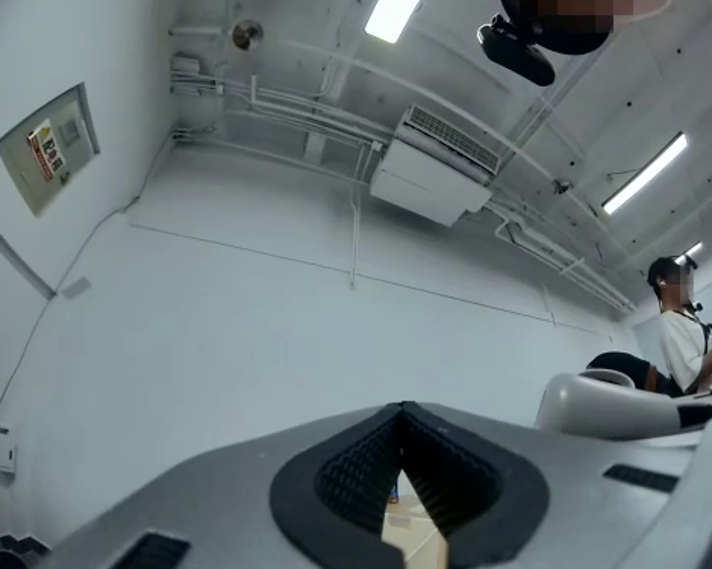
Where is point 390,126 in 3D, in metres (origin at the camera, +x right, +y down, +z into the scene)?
(0.270, -1.458, 1.852)

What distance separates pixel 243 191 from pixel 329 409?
1.65 m

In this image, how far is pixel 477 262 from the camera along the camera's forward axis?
215.5 centimetres

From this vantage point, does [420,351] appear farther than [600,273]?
No

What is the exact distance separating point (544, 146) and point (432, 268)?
6.389 ft

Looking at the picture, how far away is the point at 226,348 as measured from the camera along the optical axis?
3.688 ft

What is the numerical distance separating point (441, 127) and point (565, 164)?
75.58 inches

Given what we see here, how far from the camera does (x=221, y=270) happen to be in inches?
52.25

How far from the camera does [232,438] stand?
919mm

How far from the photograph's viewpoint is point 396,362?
1361 mm

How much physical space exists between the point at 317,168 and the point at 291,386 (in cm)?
169.3

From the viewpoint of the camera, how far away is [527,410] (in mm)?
1425

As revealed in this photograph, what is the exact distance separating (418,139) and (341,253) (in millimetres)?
1012

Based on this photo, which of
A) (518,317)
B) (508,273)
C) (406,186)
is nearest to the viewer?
(406,186)

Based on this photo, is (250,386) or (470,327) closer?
(250,386)

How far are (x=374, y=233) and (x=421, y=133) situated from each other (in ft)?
2.79

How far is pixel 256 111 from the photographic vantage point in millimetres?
1517

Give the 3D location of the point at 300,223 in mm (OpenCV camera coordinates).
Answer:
(-416, -455, 1688)

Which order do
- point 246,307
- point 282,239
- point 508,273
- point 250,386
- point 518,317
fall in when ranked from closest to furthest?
point 250,386 < point 246,307 < point 282,239 < point 518,317 < point 508,273

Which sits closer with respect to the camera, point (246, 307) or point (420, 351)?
point (246, 307)

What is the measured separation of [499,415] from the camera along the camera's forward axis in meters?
1.35

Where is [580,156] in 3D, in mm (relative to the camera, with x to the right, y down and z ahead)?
(2552, -1566, 1702)

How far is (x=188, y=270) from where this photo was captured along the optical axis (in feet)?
4.13
